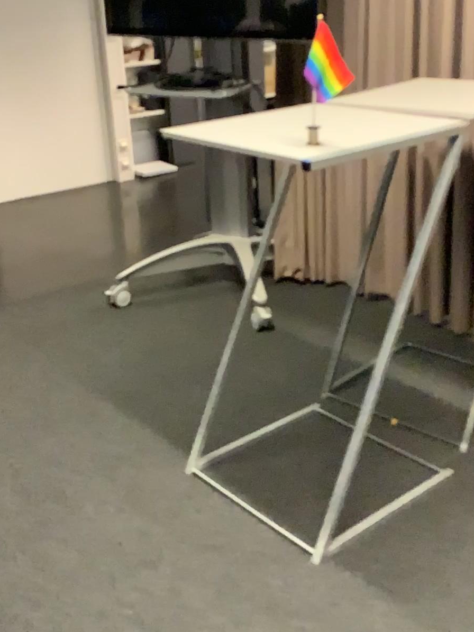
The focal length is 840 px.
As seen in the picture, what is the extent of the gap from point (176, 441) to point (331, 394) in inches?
24.7

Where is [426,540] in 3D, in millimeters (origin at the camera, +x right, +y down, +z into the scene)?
(518, 613, 2324)

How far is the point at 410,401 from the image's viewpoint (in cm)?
303

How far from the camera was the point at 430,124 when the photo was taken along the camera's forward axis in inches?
87.2

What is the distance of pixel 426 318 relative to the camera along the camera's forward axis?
362 centimetres

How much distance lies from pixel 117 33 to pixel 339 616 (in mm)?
2735

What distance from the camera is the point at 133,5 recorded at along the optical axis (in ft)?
12.3

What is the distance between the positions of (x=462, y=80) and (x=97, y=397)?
1829 millimetres

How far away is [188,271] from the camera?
14.4ft

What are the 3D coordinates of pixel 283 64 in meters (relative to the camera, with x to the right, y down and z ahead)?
(0.22, -1.19, 3.92)

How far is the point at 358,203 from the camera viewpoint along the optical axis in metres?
3.92

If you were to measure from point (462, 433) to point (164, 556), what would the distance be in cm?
110

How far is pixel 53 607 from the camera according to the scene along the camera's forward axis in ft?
7.09

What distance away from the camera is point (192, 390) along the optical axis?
3252 millimetres

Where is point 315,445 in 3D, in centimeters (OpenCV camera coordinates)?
(26, 43, 283)

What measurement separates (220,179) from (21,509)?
210 centimetres

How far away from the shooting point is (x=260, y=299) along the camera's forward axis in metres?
2.60

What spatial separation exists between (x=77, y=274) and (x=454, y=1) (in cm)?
234
